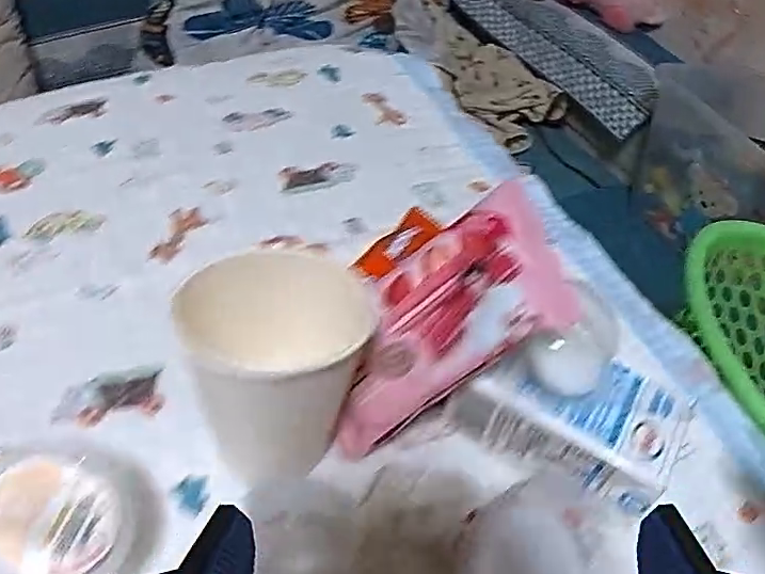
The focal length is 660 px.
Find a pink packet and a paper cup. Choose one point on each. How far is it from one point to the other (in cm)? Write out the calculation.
Pink packet: pixel (481, 287), depth ≈ 26.4 cm
Paper cup: pixel (273, 330), depth ≈ 26.4 cm
Offset in the image plane ≈ 8.7 cm
Depth offset = 26.4 - 26.4 = 0.0 cm
Straight-line distance = sqrt(offset in the image plane^2 + depth offset^2) = sqrt(8.7^2 + 0.0^2) = 8.7 cm
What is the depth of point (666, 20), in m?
1.149
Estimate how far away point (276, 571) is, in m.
0.202
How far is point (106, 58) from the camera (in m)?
1.009
